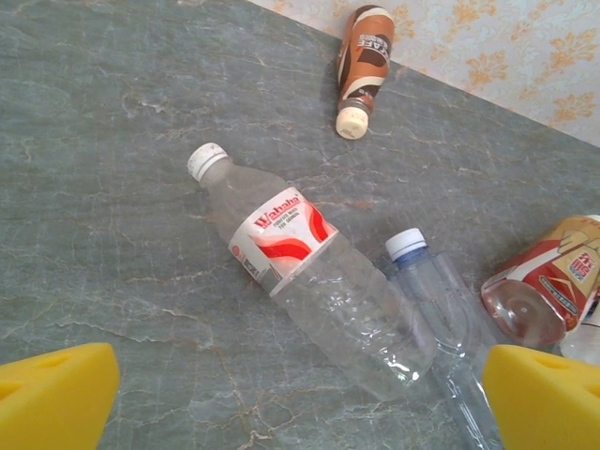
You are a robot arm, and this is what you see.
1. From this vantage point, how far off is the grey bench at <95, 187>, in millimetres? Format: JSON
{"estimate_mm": 285}
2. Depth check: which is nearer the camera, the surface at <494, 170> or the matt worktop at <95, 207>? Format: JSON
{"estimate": "matt worktop at <95, 207>"}
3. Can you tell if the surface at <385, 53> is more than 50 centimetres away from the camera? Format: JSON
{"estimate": false}
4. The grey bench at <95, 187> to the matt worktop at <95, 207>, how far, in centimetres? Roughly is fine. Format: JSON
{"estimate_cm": 2}
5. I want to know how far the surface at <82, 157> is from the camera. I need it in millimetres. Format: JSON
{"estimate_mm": 294}
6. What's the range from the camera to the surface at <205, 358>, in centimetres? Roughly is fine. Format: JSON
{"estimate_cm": 25}
